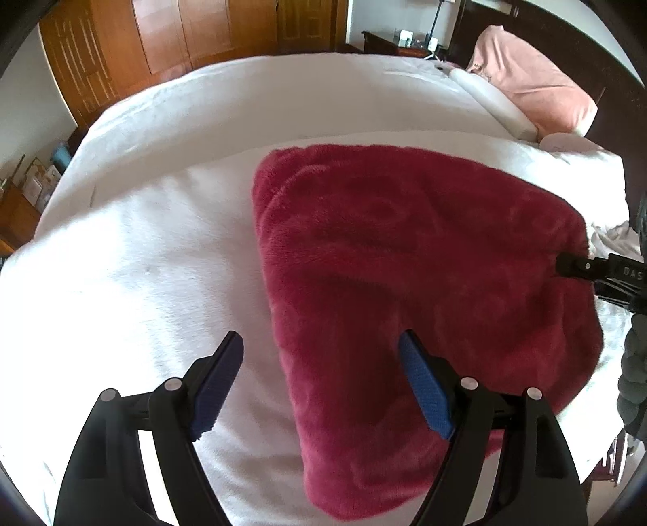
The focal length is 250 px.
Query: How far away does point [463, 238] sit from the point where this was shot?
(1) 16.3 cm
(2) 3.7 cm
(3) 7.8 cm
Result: (1)
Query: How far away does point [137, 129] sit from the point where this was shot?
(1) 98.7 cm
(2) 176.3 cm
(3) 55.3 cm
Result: (3)
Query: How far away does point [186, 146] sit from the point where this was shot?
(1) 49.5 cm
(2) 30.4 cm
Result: (1)
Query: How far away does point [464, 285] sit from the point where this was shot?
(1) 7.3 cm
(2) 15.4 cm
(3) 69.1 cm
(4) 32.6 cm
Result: (2)
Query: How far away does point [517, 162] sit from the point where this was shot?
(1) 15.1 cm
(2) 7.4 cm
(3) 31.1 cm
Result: (3)
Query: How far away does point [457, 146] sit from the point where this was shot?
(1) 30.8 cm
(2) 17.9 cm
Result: (1)
